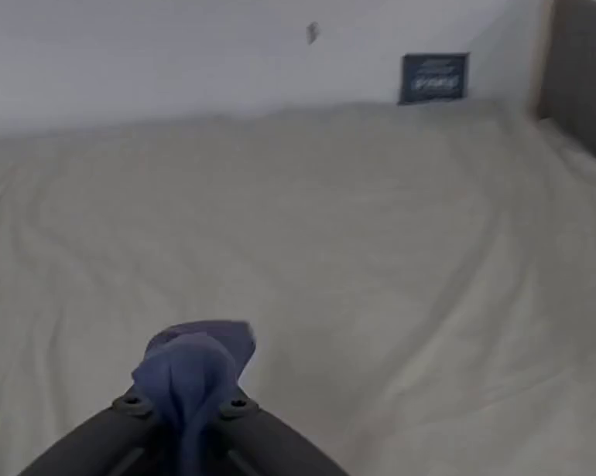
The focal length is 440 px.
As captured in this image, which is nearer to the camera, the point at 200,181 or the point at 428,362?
the point at 428,362

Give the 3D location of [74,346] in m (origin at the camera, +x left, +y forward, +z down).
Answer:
(0.264, 0.480, 0.140)

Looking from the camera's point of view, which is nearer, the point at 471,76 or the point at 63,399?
the point at 63,399

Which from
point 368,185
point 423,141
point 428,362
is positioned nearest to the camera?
point 428,362

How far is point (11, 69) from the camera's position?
34.96 inches

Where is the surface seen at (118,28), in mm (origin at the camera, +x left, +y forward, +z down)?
(397, 874, -485)

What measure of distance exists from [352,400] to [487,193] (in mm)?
443

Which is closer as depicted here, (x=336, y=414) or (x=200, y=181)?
(x=336, y=414)

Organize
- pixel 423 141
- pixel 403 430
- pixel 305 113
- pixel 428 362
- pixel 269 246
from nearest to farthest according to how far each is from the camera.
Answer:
pixel 403 430
pixel 428 362
pixel 269 246
pixel 423 141
pixel 305 113

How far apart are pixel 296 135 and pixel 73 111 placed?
58.1 centimetres

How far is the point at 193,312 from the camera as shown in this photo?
0.533m

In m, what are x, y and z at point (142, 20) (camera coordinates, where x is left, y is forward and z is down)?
(0.336, 0.870, -0.497)

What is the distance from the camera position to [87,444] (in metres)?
0.075

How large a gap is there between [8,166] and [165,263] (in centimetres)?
53.0

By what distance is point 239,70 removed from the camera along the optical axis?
97.7 cm

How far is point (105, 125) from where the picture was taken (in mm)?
987

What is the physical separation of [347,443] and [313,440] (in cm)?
3.4

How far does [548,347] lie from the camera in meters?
0.483

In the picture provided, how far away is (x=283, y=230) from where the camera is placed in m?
0.657

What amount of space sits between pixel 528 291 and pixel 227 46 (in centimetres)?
79.1

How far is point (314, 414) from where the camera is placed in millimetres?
438

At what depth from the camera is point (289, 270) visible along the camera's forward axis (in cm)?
59.4

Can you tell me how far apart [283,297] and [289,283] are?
26 millimetres
